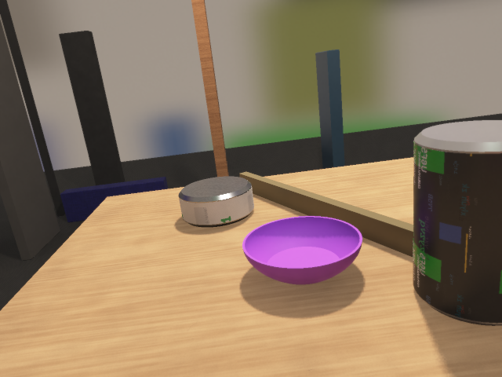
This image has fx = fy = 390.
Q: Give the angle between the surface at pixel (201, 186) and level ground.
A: 0 deg.
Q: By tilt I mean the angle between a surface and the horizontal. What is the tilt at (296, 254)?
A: 0 deg.
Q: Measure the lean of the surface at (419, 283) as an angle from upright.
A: 0 deg.
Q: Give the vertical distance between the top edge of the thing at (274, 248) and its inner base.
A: 0.02 meters.
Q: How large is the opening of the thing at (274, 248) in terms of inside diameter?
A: 0.09 meters.
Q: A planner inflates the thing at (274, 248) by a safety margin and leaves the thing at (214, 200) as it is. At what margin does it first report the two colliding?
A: 0.08 meters.
